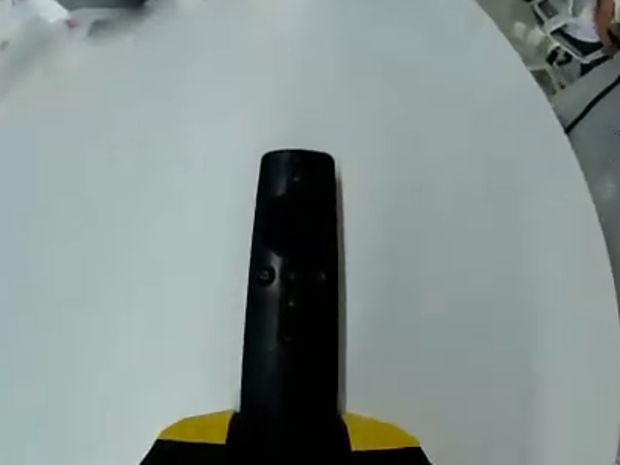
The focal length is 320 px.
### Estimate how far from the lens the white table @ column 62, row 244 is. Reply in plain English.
I'd say 5.5 in.

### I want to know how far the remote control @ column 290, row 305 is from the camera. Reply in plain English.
It's 4.4 in away.

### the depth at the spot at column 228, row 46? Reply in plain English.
Depth: 8.5 in.

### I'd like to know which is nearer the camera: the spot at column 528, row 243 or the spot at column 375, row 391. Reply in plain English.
The spot at column 375, row 391 is nearer.

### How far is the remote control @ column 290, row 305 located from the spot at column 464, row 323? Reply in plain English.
~3.4 in

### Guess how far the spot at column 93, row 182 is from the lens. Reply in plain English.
6.2 in.

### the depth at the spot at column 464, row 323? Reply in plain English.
The spot at column 464, row 323 sits about 5.4 in away.

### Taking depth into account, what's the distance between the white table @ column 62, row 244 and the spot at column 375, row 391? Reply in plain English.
Just about 7.0 in.

